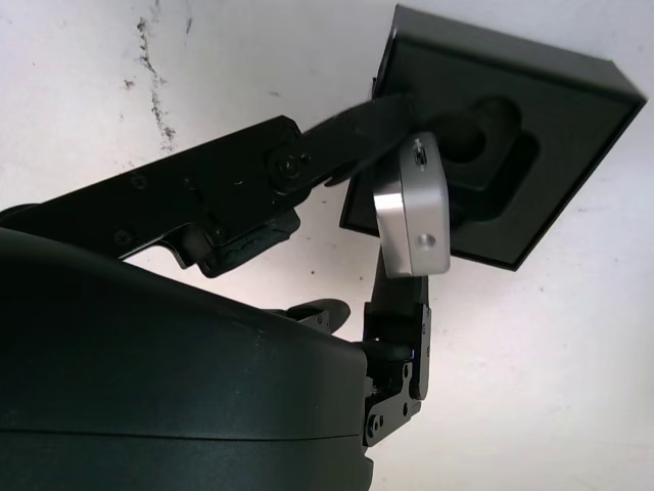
Going by depth from the camera, is the spot at pixel x=510, y=427 the nearer one relative to the spot at pixel x=314, y=262?
no

How far back from the lens is the spot at pixel x=81, y=45?
184 mm

Next: the spot at pixel x=169, y=92 or the spot at pixel x=562, y=21, which is closer to the camera?
the spot at pixel x=562, y=21

What's farther from the viewpoint: the spot at pixel x=130, y=27 or the spot at pixel x=457, y=41?
the spot at pixel x=130, y=27

How far is the spot at pixel x=562, y=21 to the spot at pixel x=81, y=45?
206 mm

How distant is the spot at pixel x=314, y=262 from the spot at pixel x=130, y=27?
157 mm

How much is the distance from the spot at pixel x=457, y=41 to the spot at pixel x=169, y=92?
136 mm

